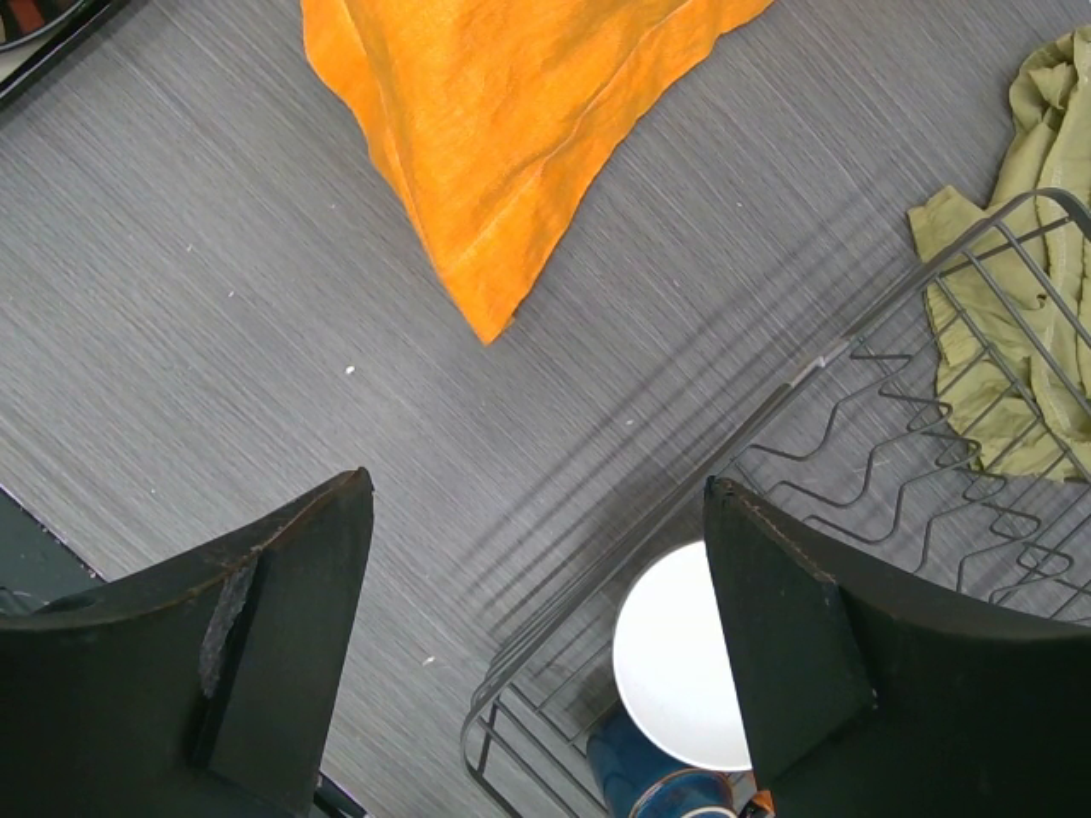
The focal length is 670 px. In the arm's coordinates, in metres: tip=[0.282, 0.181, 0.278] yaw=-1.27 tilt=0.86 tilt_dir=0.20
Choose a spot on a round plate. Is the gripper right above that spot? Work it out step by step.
Round plate: at (672, 665)
Where the gripper would land: (495, 428)
Offset right in the image ≈ 0.088 m
Offset up in the image ≈ -0.117 m
Image right, in the arm's axes = (cos(yaw), sin(yaw)) = (cos(-1.27), sin(-1.27)) = (0.296, -0.955)
Image up, in the arm's axes = (-sin(yaw), cos(yaw)) = (0.955, 0.296)
Move = offset right · image right + offset up · image up = 0.088 · (0.296, -0.955) + (-0.117) · (0.955, 0.296) = (-0.086, -0.119) m
Target = tip + move = (0.282, 0.181) + (-0.086, -0.119) = (0.196, 0.062) m
Length of the move = √((-0.086)² + (-0.119)²) = 0.147 m
Lined up (within 0.02 m)? 0.147 ≥ 0.02, so no
